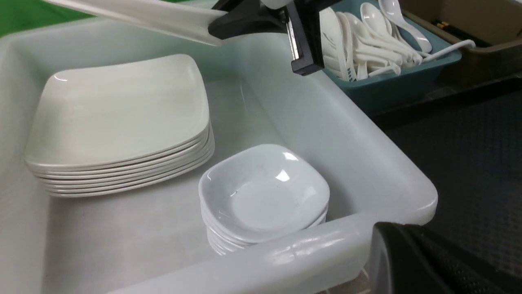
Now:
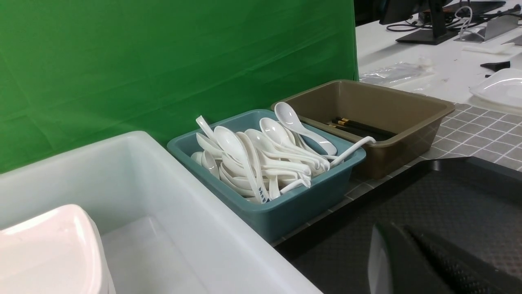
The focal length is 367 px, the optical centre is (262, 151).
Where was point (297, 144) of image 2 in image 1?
[392, 35]
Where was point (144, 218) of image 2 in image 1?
[236, 78]
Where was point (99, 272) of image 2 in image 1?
[207, 107]
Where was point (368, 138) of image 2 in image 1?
[469, 41]
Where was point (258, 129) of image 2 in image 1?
[357, 14]
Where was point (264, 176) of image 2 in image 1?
[354, 60]
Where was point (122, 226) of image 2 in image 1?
[217, 80]
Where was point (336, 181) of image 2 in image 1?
[423, 77]
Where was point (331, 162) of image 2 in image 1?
[423, 58]
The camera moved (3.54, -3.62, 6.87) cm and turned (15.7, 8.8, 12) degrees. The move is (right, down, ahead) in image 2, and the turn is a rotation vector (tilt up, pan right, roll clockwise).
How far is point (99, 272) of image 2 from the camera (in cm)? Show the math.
In image 1: (207, 107)
Lens distortion: small
Without the rotation = (207, 107) rotated by (-15.7, -8.8, -12) degrees = (149, 227)
Disparity in x = 149 - 99 = 50 px
Pixels from centre = 149 - 262 = -113 px
Depth = (focal length * move right - pixels from centre * move ahead) / disparity = (367 * 3.54 - (-113) * 6.87) / 50 = (1299.18 - (-776.31)) / 50 = 2075.49 / 50 = 41.5 cm
